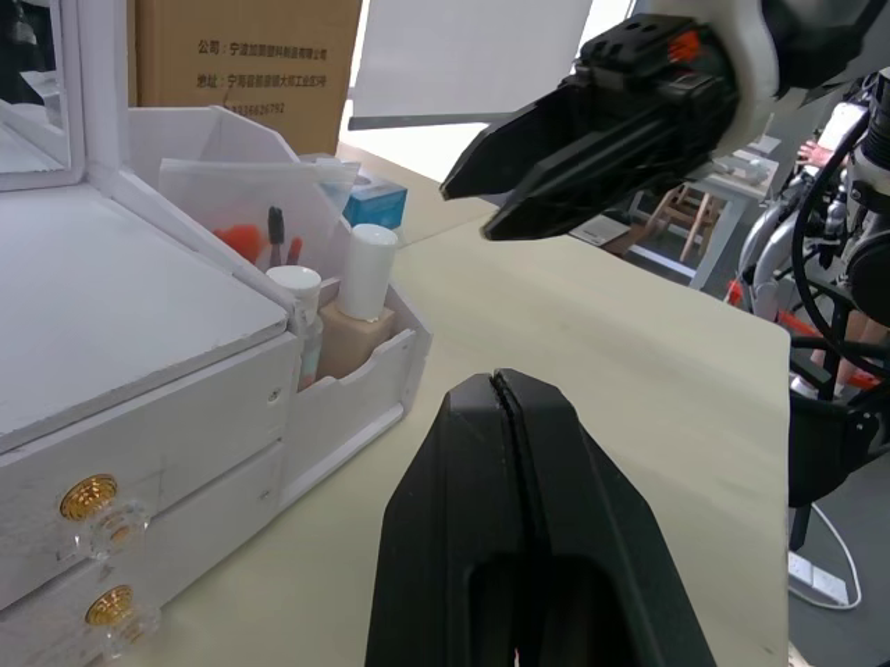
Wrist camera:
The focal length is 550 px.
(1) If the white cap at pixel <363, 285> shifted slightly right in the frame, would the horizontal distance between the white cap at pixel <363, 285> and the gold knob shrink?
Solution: No.
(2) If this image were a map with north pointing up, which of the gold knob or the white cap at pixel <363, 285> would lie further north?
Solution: The white cap.
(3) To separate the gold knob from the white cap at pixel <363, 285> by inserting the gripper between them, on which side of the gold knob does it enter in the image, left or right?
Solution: Right.
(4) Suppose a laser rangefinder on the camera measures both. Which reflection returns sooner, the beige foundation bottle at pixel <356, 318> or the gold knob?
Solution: The gold knob.
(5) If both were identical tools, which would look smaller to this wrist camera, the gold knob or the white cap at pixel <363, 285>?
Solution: The white cap.
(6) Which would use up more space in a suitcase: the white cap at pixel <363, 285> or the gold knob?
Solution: The white cap.
